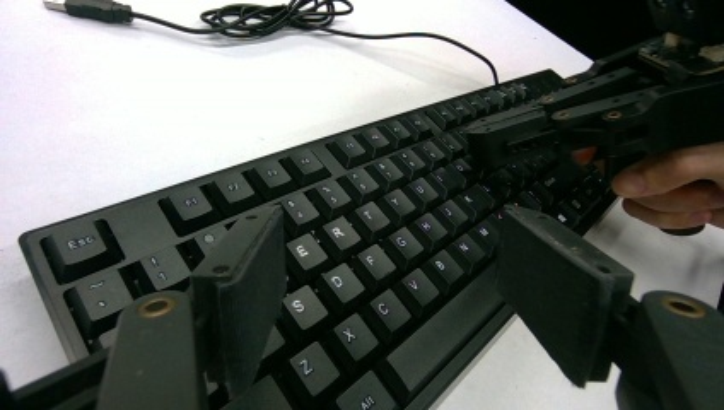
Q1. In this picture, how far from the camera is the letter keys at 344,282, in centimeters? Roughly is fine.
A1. Around 15 cm.

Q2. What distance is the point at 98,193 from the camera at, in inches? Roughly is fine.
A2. Around 6 in.

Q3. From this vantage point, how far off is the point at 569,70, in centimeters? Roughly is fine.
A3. Around 45 cm.

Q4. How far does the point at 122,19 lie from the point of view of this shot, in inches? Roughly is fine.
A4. Around 9 in.

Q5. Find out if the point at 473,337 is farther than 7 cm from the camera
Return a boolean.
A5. True

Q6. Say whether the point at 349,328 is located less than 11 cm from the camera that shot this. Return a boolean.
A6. False

